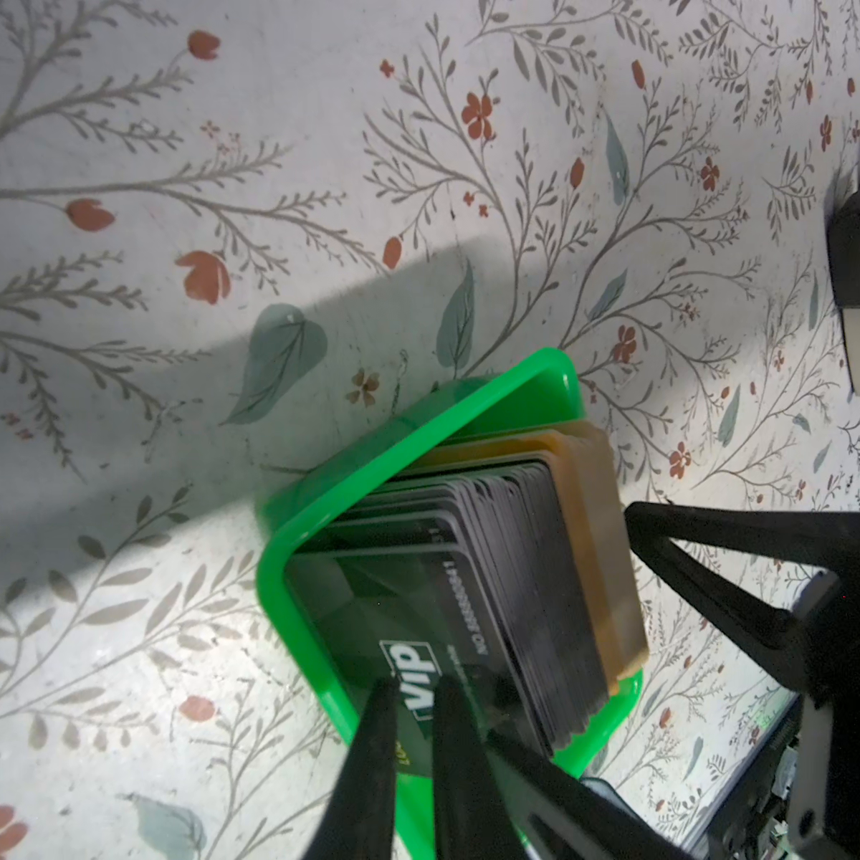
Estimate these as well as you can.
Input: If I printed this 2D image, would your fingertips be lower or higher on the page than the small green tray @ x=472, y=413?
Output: Lower
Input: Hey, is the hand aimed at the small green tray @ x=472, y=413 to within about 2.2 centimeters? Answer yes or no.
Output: No
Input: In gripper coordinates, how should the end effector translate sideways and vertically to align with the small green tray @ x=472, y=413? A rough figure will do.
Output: Right by 2 centimeters; up by 4 centimeters
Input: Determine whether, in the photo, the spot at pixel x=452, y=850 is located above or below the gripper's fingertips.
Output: Below
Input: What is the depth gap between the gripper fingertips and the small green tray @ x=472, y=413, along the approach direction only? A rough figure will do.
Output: Approx. 4 centimeters
